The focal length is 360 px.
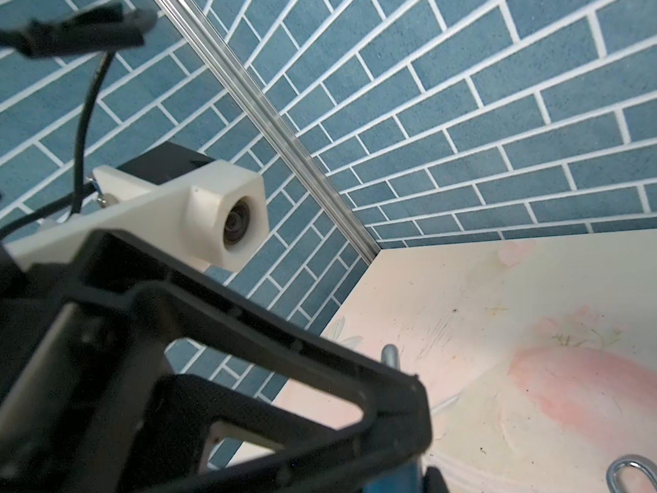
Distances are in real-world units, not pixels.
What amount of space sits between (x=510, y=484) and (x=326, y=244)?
1.744 ft

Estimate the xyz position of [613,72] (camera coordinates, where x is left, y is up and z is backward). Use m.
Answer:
(-0.244, 0.140, -0.287)

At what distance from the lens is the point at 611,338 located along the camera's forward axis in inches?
11.14

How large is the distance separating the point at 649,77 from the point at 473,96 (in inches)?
6.35

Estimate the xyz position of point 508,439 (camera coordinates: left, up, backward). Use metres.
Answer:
(-0.159, -0.160, -0.285)

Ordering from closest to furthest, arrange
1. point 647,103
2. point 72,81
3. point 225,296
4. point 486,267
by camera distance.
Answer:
point 225,296 < point 647,103 < point 486,267 < point 72,81

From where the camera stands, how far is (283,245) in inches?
27.30

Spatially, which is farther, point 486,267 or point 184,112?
point 184,112

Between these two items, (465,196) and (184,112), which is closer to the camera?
(465,196)

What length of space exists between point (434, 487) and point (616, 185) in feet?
1.335

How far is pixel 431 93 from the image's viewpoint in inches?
16.90

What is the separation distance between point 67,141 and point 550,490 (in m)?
0.665

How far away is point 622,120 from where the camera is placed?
0.304 meters

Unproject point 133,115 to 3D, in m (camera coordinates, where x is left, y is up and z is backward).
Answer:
(0.273, 0.173, -0.595)

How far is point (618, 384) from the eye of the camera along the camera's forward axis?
0.253 m

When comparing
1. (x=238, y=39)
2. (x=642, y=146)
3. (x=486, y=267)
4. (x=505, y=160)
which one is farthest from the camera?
(x=238, y=39)

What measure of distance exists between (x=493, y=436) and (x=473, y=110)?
32.6 centimetres

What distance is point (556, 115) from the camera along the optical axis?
34.3cm

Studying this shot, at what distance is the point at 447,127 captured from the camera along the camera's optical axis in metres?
0.444

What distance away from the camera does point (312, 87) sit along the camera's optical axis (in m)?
0.568

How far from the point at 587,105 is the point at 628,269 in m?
0.155

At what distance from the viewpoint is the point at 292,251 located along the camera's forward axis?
2.303 ft

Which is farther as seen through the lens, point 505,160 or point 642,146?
point 505,160
